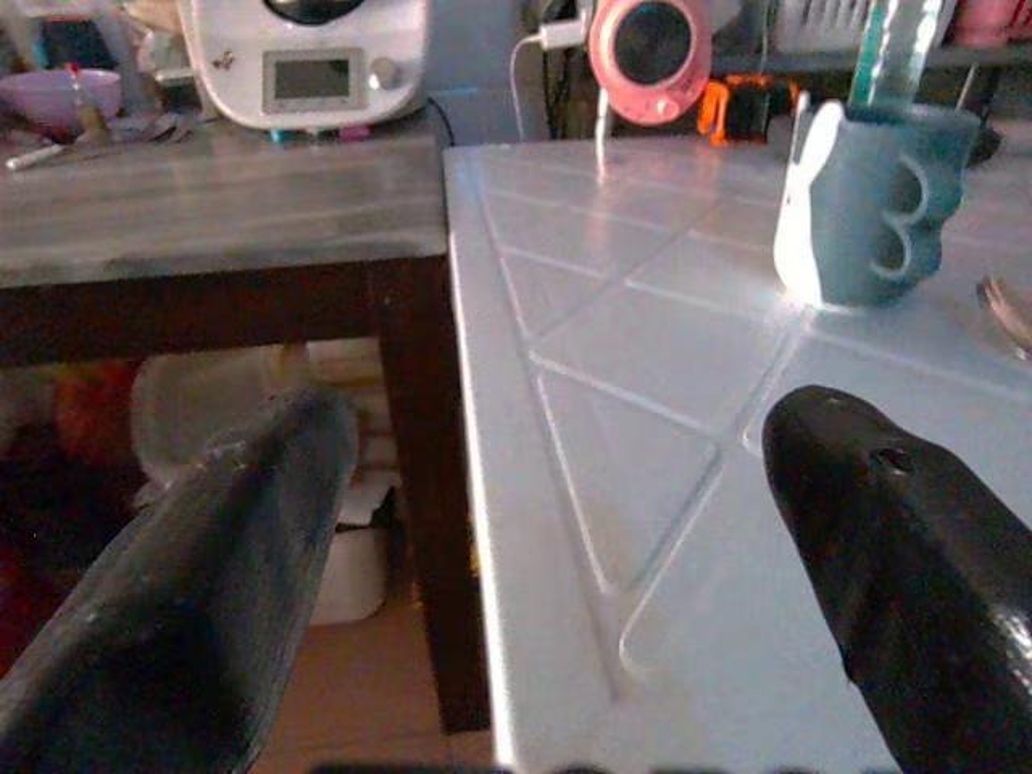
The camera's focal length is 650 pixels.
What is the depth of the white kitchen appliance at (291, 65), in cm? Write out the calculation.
Physical size ≈ 27.2 cm
Endpoints: (192, 65), (424, 65)
Size in pixels = 424 - 192 = 232 px
Depth = focal length × physical size / size in pixels = 650 × 27.2 / 232 = 76.2 cm
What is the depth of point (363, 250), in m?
0.459
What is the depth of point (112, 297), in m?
0.454
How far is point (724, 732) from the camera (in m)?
0.148
